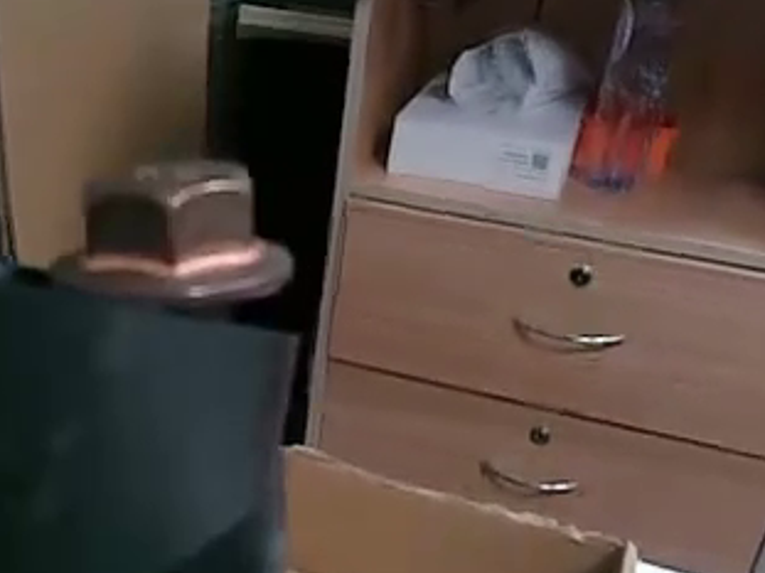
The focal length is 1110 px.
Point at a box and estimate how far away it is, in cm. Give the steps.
Location: (500, 151)
Edge pixels: (395, 123), (573, 150)
Span in pixels = √((573 - 395)² + (150 - 123)²) = 180 px
Physical span ≈ 18.8 cm
Distance from the camera = focal length · physical span / span in pixels = 1110 · 18.8 / 180 = 115.9 cm
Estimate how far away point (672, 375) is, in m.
1.13
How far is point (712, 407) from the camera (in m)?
1.14
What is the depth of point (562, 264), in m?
1.12
